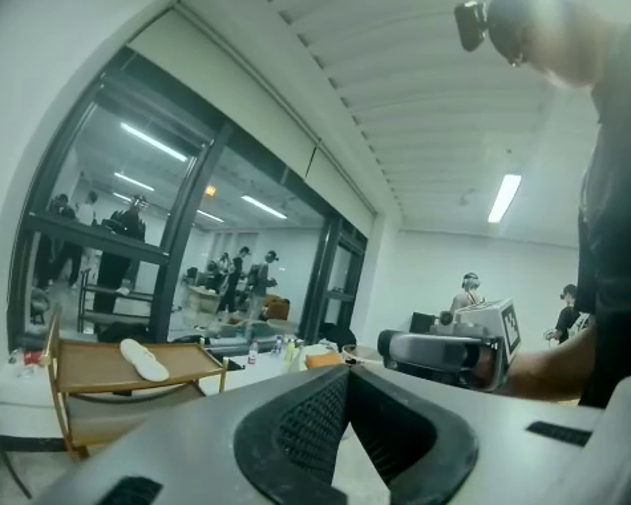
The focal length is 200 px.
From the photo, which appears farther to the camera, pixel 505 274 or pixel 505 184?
pixel 505 274

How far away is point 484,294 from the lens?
8.556 ft

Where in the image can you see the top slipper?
(144, 360)

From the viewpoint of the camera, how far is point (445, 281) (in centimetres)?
301.8

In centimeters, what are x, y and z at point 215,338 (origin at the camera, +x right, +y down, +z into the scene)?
(-94.6, 77.6, 170.8)

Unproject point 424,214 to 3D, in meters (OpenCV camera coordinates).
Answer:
(1.971, -0.729, 3.338)

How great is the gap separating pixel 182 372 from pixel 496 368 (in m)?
0.925

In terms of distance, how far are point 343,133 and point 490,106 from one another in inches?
55.82

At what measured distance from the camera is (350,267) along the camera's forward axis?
315.0 centimetres

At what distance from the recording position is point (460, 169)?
2.008 metres

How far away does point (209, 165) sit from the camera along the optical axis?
1226 mm

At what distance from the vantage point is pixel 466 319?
0.184 m

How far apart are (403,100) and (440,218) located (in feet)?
7.986

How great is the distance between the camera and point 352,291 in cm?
306.3

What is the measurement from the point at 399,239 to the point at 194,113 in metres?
3.629

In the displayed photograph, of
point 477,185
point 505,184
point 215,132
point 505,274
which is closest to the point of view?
point 215,132

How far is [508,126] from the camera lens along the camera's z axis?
1202mm
